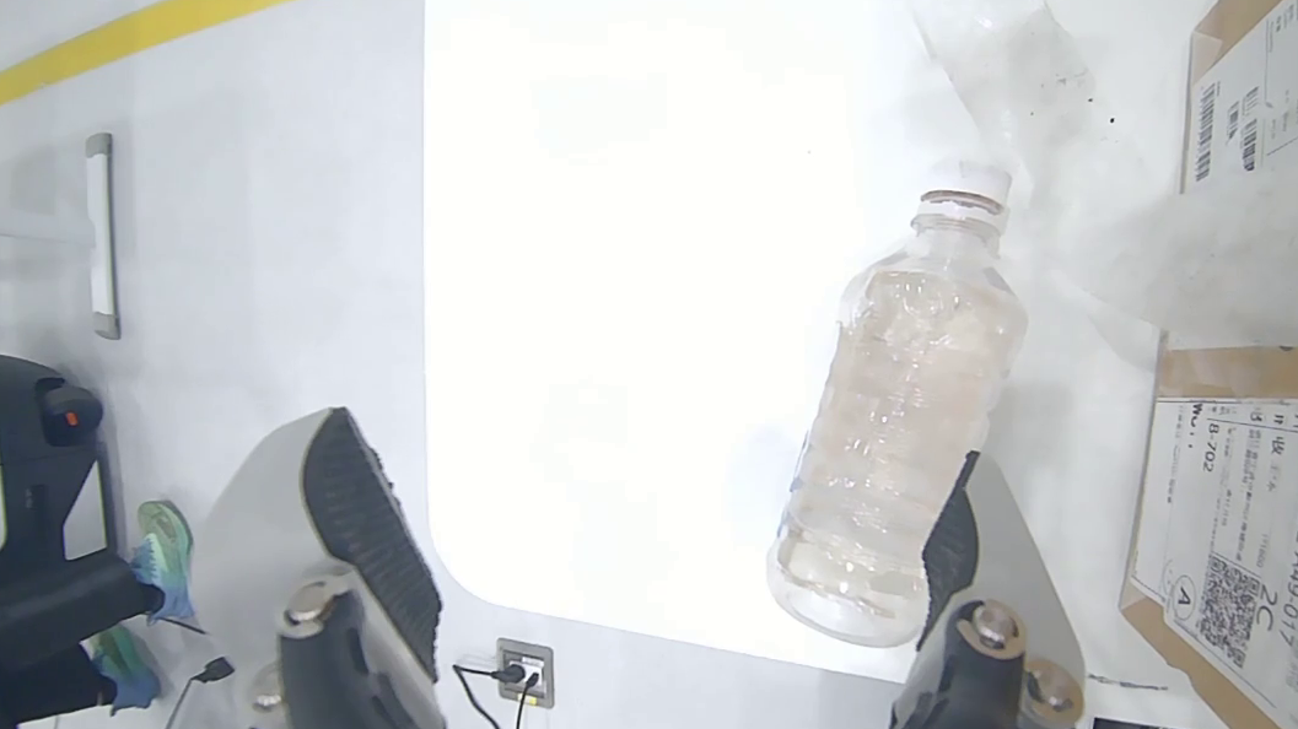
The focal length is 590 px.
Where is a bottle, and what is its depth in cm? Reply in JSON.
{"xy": [928, 322], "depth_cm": 19.9}
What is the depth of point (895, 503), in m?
0.21
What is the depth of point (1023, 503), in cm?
24.8
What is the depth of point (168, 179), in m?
1.23
